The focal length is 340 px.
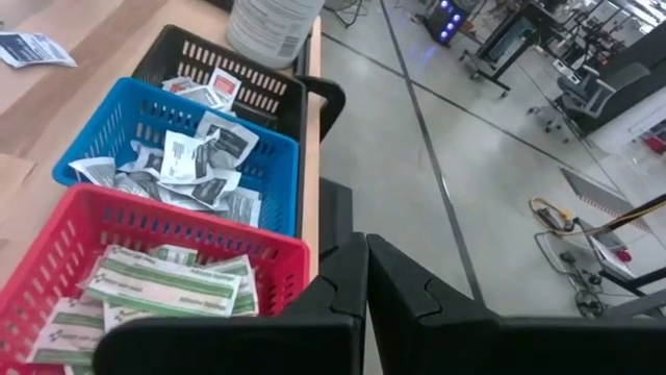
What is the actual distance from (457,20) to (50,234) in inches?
198.58

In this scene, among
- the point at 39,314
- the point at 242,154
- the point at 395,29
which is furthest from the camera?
the point at 395,29

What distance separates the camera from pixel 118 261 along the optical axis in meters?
0.21

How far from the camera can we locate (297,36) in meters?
0.46

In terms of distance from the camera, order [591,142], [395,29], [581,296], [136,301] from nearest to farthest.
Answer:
[136,301] → [581,296] → [395,29] → [591,142]

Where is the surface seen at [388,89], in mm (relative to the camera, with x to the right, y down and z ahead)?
(473, -846, 2877)

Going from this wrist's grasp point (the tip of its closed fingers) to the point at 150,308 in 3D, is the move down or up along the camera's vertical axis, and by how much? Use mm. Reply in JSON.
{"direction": "down", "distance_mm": 55}

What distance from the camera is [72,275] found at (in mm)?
204

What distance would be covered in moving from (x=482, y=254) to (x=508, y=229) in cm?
49.9

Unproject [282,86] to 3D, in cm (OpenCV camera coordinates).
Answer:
(-5.9, -11.9, 39.5)

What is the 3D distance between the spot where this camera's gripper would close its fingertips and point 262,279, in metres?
0.17

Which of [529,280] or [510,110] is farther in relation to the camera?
[510,110]

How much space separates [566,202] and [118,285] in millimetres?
3896

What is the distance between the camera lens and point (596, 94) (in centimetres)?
427.0

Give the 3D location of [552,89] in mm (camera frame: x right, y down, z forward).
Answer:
(3262, -1480, 4996)

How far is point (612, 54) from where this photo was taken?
422.8 cm

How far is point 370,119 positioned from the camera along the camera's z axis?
2.40 metres

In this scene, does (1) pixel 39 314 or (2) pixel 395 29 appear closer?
(1) pixel 39 314

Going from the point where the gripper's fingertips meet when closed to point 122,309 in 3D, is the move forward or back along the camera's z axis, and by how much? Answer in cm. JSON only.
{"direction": "forward", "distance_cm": 9.1}

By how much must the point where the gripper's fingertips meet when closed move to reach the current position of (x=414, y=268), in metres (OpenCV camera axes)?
(0.009, 0.000, -0.030)

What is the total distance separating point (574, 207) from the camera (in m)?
3.27

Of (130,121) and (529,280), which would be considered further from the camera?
(529,280)

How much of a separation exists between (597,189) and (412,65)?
2704mm

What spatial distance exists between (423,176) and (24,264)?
7.302 feet

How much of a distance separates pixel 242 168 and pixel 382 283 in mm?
269

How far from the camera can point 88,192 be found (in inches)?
7.74

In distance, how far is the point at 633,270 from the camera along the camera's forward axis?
2.59m
